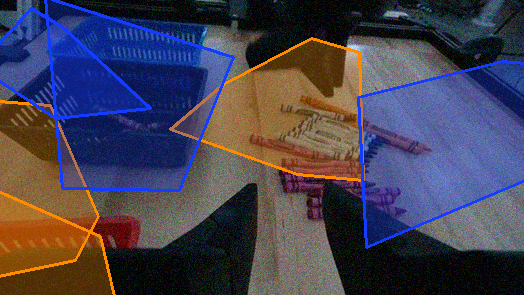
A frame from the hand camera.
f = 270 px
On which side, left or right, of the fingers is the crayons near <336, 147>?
For the crayons near <336, 147>, it's right.

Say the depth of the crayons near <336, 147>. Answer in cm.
About 28.4 cm.

